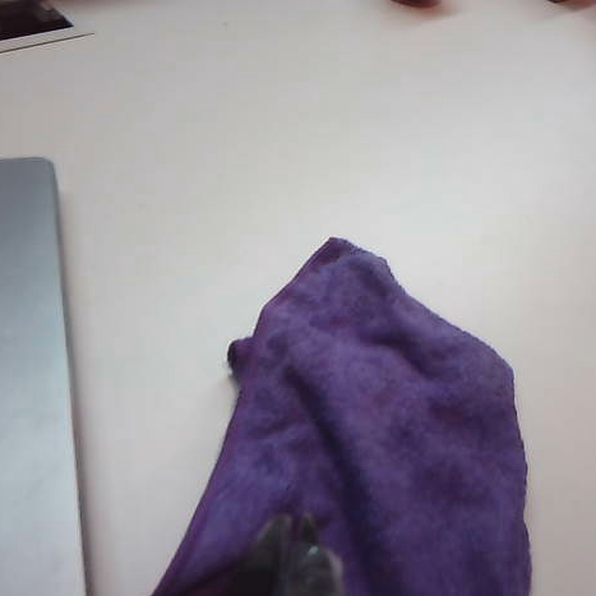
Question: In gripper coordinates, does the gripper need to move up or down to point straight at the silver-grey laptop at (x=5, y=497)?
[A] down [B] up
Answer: A

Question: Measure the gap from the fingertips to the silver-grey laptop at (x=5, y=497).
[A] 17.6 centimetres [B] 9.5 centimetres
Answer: A

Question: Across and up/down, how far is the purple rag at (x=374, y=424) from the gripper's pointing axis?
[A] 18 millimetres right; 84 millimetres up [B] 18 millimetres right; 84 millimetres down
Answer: B

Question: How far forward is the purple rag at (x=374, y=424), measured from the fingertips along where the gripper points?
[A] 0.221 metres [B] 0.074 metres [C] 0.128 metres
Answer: C

